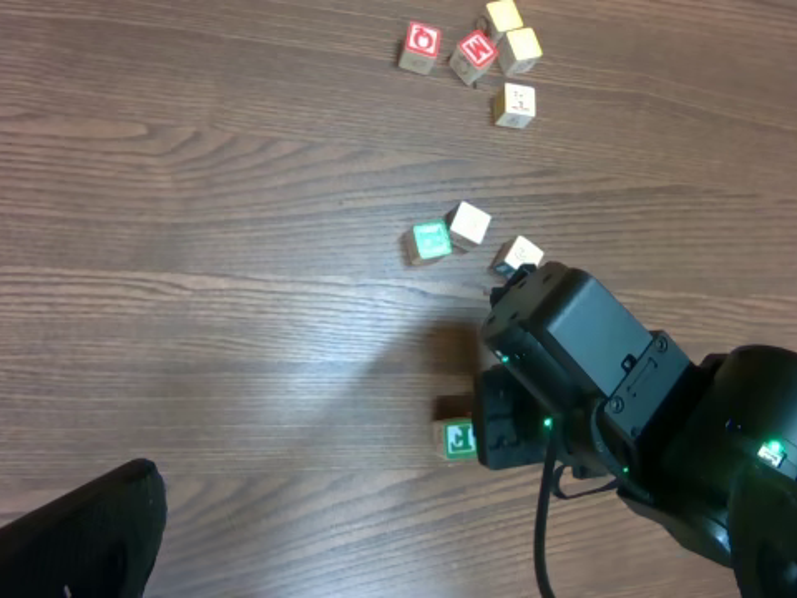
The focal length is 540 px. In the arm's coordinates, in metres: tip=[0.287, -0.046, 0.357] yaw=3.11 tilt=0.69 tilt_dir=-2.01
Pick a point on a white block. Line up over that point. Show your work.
White block: pixel (467, 221)
Where the gripper would land: (298, 411)
Offset right in the image ≈ 0.134 m
Offset up in the image ≈ 0.163 m
Image right, in the arm's axes = (cos(yaw), sin(yaw)) = (cos(3.11), sin(3.11)) = (-1.000, 0.032)
Image up, in the arm's axes = (-sin(yaw), cos(yaw)) = (-0.032, -1.000)
Move = offset right × image right + offset up × image up = 0.134 × (-1.000, 0.032) + 0.163 × (-0.032, -1.000) = (-0.139, -0.159) m
New position = tip + move = (0.287, -0.046) + (-0.139, -0.159) = (0.148, -0.205) m
Distance to move = √((-0.139)² + (-0.159)²) = 0.211 m
Lined up to begin with (within 0.02 m)? 0.211 ≥ 0.02, so no
